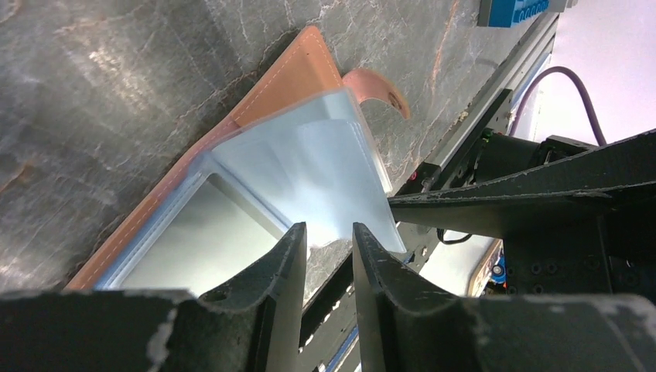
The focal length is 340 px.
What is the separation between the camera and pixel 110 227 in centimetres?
11.9

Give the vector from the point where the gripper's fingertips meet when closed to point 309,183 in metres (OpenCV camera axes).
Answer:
(-0.009, -0.020, 0.013)

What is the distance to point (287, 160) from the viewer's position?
0.497 feet

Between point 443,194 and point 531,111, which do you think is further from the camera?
point 531,111

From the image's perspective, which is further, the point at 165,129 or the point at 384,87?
the point at 384,87

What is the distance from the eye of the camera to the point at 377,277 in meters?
0.085

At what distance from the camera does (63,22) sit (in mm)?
92

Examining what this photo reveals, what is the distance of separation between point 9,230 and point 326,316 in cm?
20.6

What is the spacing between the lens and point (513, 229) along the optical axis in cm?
16.0

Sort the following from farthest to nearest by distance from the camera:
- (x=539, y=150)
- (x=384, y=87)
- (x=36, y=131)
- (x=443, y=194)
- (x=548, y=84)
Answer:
(x=548, y=84)
(x=539, y=150)
(x=384, y=87)
(x=443, y=194)
(x=36, y=131)

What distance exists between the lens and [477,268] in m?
0.643

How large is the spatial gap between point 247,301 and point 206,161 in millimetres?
81

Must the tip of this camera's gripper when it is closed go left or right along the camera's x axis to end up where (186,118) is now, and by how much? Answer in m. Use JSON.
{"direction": "left", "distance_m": 0.054}

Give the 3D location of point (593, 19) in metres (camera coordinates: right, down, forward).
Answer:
(0.384, -0.248, 0.490)

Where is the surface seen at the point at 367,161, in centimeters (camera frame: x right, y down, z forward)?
(1.6, -1.3, 16.5)

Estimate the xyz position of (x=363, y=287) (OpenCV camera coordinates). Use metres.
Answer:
(0.008, 0.027, 0.092)

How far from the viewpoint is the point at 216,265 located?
0.156 m

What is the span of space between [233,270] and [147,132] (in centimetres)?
7.8

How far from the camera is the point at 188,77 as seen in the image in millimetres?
122

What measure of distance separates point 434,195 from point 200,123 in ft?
0.333

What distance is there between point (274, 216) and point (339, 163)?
0.042 metres

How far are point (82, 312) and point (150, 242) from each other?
10.6 centimetres

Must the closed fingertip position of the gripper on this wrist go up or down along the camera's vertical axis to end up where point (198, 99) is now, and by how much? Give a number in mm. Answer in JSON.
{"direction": "up", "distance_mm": 52}

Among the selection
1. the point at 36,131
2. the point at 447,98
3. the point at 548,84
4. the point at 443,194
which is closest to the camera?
the point at 36,131

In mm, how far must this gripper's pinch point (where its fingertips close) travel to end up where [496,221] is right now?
76

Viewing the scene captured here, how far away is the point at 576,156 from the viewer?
129 millimetres

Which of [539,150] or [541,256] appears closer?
[541,256]
